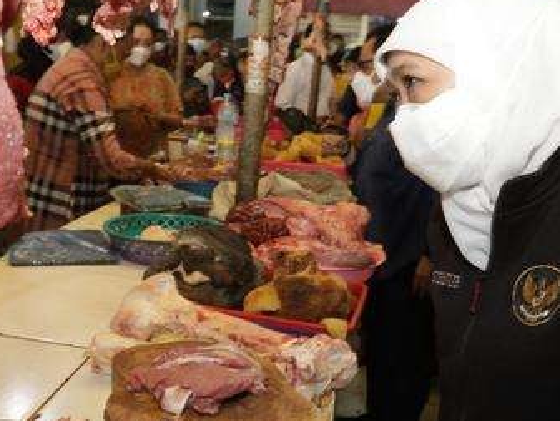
Edge to edge, how wide is the fat trimmed meat at (198,378)? A rough figure will do. Around 0.09 m, I'd say.
Next: overall length of the fat trimmed meat at (198,378). A rough figure will do. 0.17 m, roughly.
